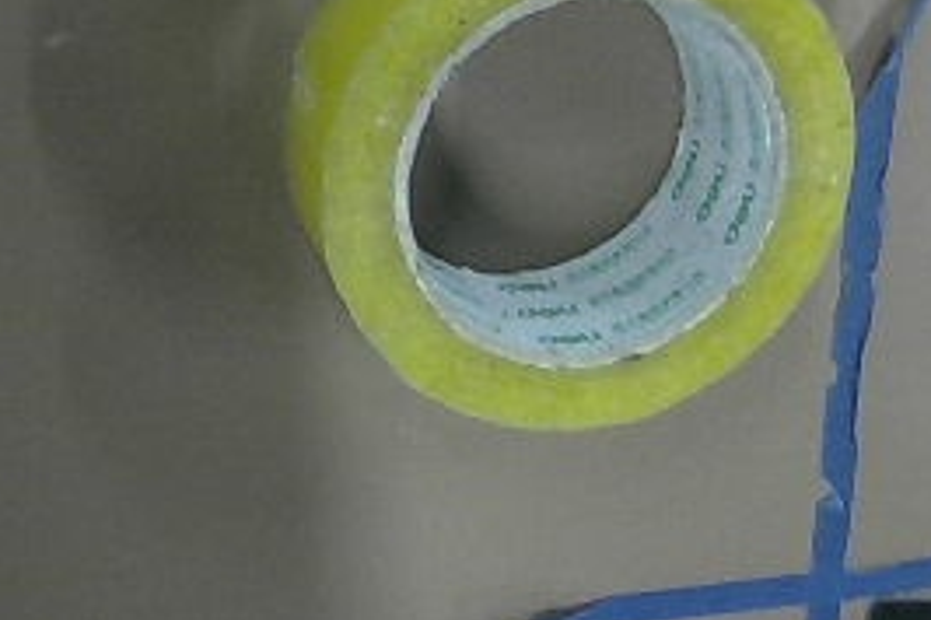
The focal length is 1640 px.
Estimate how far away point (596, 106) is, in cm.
37.5
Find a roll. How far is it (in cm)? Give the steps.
Pixel: (596, 338)
Edges: (294, 77), (833, 241)
Size in the image = √((833 − 294)² + (241 − 77)²) = 563 px
Actual size ≈ 11.7 cm
Distance = focal length × actual size ÷ size in the image = 1640 × 11.7 ÷ 563 = 34.1 cm
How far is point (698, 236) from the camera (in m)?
0.358
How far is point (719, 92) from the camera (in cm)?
35.2
